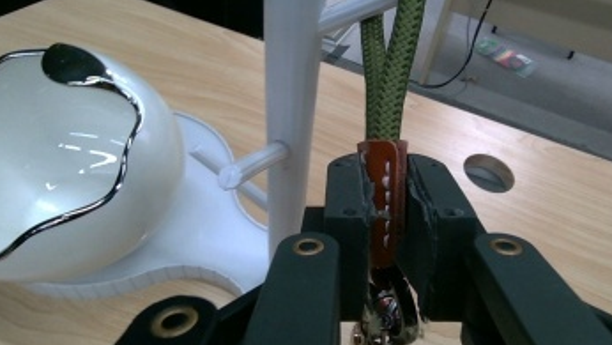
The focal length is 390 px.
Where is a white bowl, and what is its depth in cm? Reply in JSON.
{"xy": [82, 151], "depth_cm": 25.4}
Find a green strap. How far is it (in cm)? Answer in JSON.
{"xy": [388, 62], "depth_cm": 9.2}
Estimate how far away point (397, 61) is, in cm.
9.2
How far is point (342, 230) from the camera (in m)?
0.076
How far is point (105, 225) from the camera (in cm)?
18.9
